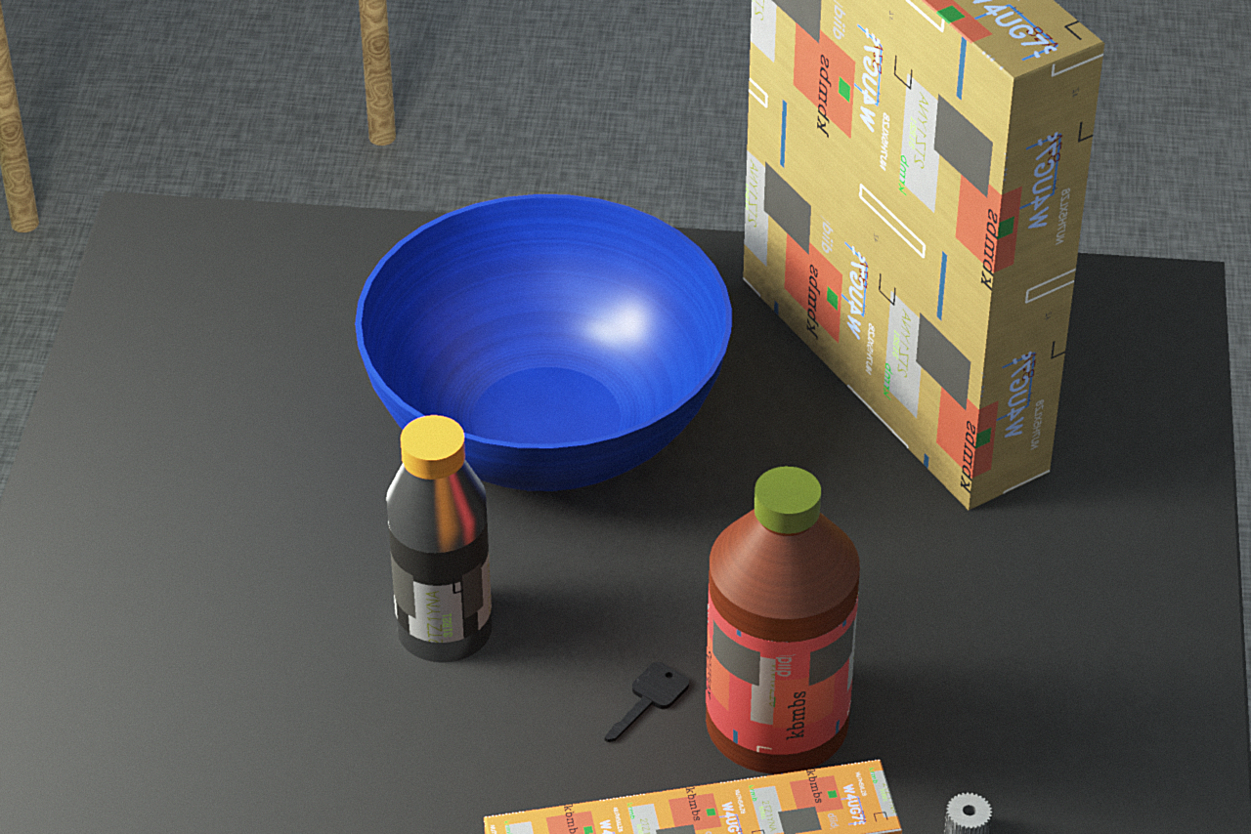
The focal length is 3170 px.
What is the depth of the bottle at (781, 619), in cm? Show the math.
Real span: about 6.9 cm
Edges: (708, 617), (855, 623)
Apparent span = sqrt((855 - 708)^2 + (623 - 617)^2) = 147 px
Distance = focal length * real span / apparent span = 3170 * 6.9 / 147 = 148.8 cm
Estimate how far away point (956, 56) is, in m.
1.487
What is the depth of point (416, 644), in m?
1.572
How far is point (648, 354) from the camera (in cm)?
171.1
